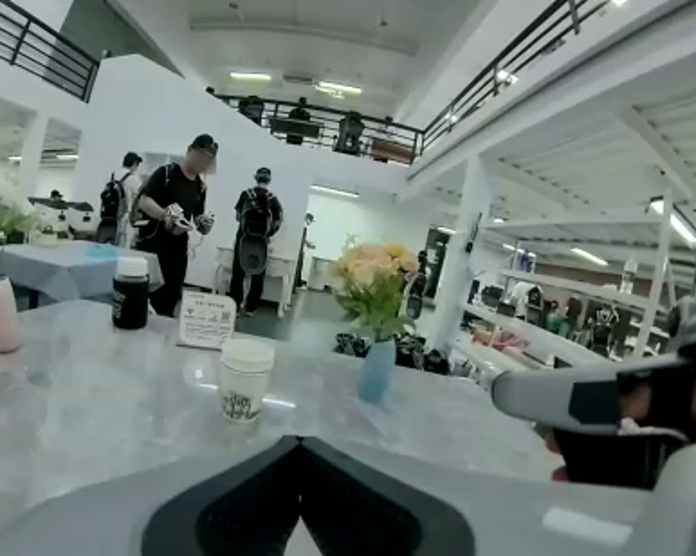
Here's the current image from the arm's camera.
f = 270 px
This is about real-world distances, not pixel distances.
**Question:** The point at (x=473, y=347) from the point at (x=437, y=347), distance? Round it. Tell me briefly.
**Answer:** Approximately 42 centimetres.

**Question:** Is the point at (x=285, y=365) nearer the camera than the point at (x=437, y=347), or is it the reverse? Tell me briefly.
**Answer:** The point at (x=285, y=365) is the nearer one.

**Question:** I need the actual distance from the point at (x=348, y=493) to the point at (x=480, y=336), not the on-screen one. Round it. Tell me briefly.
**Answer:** I get 390 centimetres.

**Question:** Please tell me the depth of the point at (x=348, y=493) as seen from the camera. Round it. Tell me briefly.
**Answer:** Approximately 7 centimetres.

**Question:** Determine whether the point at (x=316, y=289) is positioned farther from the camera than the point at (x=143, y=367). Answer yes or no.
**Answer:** yes

